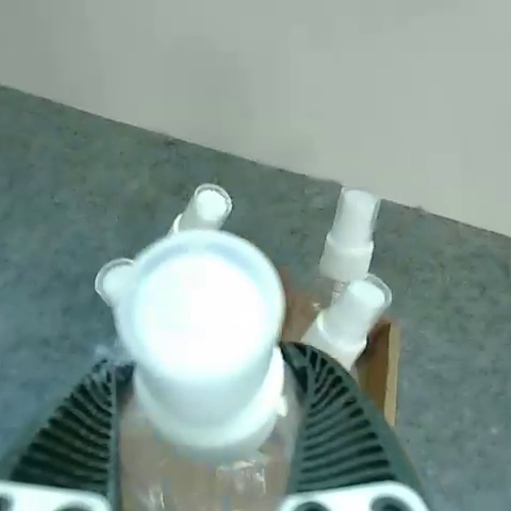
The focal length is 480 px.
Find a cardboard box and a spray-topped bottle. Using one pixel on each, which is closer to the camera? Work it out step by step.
Cardboard box: pixel (377, 364), depth ≈ 29.2 cm
Spray-topped bottle: pixel (209, 208), depth ≈ 20.7 cm
Depths: 20.7 < 29.2
Closer: spray-topped bottle
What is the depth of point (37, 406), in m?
0.29
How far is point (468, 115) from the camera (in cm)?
34.5
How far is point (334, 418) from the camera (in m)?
0.09
